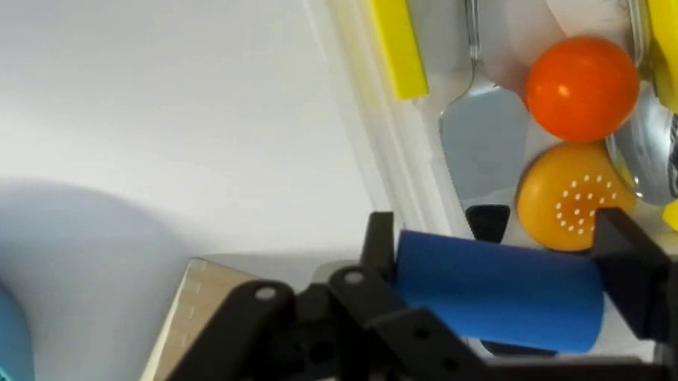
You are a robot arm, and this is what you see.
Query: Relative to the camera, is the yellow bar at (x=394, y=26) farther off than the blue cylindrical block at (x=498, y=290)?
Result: Yes
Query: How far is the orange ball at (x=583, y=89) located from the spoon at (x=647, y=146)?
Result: 2.5 inches
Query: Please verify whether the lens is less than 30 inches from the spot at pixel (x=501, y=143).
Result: Yes
